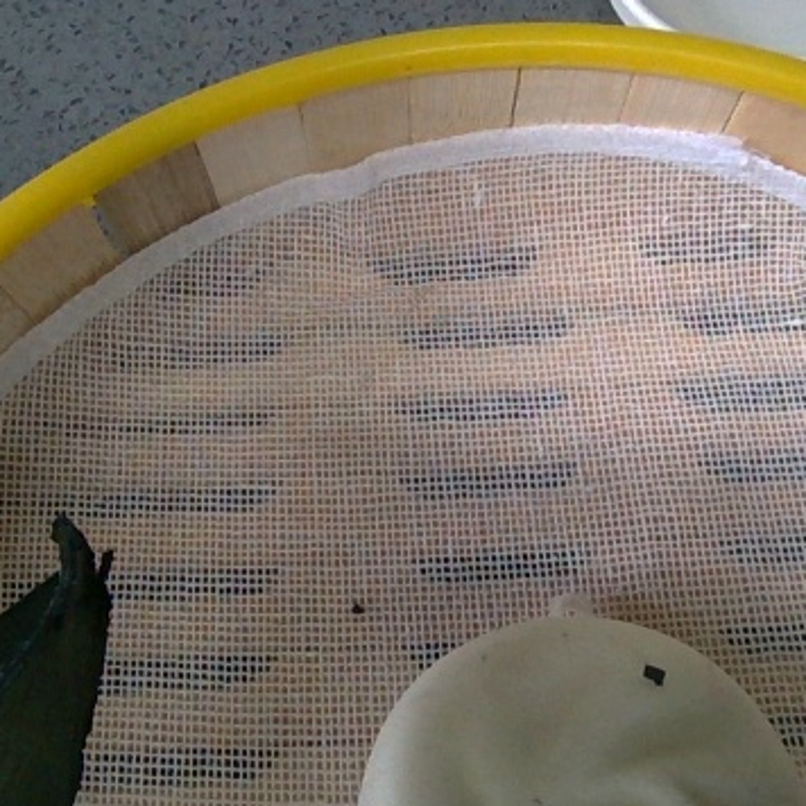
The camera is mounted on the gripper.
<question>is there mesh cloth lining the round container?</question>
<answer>Yes, a mesh cloth covers the bottom of it.</answer>
<question>to reach the bun near (587,798) do the jaws go right?</question>
<answer>Yes.</answer>
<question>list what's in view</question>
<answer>round wooden basket with yellow rim, mesh liner, pale rounded object, dark pointed object, speckled grey surface, part of a white dish</answer>
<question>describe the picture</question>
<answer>A close view into a round, yellow-rimmed wooden basket lined with mesh, with a smooth pale rounded object at the bottom and a dark pointed object at the left, on a speckled grey surface.</answer>
